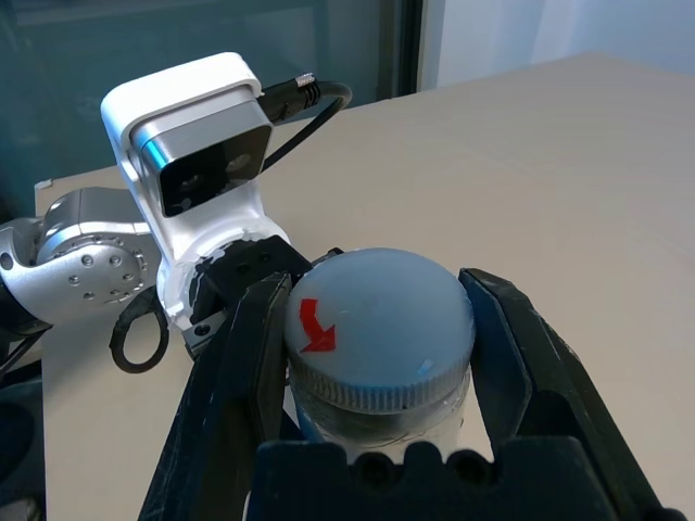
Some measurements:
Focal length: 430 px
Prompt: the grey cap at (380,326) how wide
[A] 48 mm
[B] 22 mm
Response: A

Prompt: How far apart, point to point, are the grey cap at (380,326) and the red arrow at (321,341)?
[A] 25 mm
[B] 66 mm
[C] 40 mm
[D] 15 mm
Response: D

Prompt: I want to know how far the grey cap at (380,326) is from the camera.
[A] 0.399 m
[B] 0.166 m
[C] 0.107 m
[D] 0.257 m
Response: C

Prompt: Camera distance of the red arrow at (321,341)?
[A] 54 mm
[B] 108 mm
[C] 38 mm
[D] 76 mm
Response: B

